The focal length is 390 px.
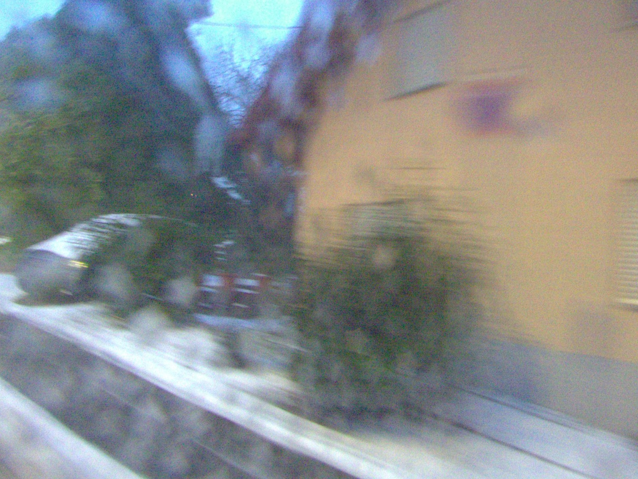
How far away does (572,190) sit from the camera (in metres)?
4.24

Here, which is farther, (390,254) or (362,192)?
(362,192)

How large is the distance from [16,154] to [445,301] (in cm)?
976

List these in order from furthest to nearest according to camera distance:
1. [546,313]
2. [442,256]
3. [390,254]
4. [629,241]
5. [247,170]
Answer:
[247,170], [546,313], [629,241], [390,254], [442,256]

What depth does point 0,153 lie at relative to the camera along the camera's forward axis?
8699 millimetres

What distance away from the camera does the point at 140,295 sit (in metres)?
5.71

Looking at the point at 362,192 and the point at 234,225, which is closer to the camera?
the point at 362,192

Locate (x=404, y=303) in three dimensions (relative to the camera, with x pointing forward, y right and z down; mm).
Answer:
(2833, 619, 450)

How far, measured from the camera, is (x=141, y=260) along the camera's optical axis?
5822 millimetres

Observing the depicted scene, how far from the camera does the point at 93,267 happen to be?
551 cm

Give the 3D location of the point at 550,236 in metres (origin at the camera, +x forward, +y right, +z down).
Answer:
(4.35, 2.59, -0.03)

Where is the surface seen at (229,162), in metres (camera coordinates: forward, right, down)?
(14.57, -3.26, -2.70)

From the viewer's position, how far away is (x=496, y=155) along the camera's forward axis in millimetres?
2590

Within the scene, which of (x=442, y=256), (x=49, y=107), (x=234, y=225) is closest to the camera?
(x=442, y=256)

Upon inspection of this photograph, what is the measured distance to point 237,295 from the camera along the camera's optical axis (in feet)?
29.0

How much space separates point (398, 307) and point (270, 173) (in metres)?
12.7

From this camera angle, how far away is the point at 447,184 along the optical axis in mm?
5275

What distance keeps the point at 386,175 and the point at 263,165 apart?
9.78m

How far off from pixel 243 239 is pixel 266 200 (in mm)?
2531

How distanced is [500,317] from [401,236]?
226 centimetres

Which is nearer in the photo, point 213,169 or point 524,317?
point 524,317

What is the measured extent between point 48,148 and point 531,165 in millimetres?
9761

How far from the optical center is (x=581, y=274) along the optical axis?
13.4ft
